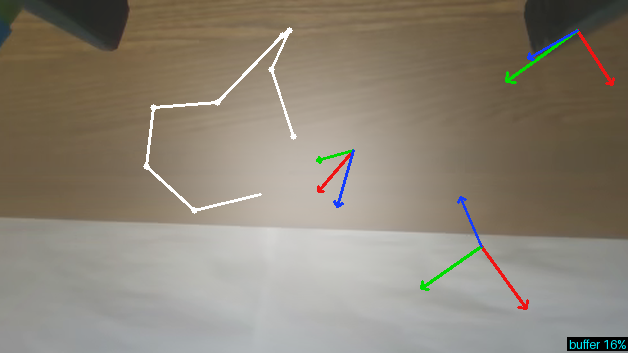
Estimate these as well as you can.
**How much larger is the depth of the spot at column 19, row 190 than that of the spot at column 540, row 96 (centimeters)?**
35.8

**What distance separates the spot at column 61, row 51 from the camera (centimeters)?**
38.9

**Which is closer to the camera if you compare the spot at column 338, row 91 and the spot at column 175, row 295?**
spot at column 338, row 91

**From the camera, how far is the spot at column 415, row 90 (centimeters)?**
36.2

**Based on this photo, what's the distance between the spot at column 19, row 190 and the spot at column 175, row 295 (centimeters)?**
31.9

